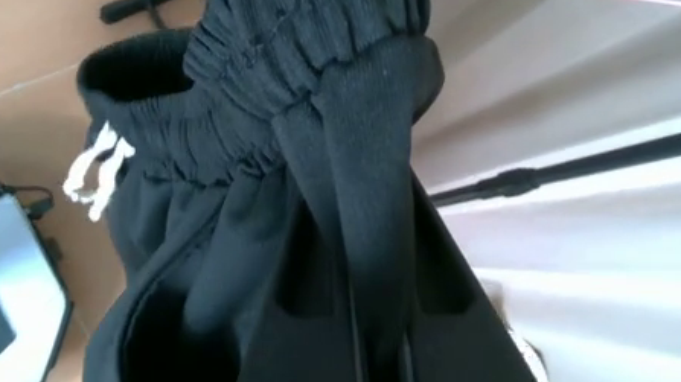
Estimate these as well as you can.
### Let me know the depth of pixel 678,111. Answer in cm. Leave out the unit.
56.5

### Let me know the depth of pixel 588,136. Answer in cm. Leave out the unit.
68.5

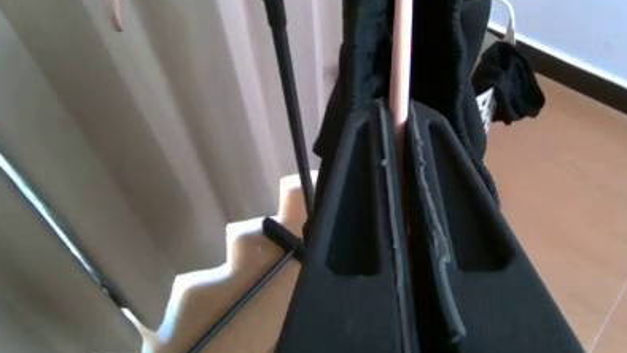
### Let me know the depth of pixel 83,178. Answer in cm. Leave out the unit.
90.2

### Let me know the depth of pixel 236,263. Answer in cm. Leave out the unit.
136.1

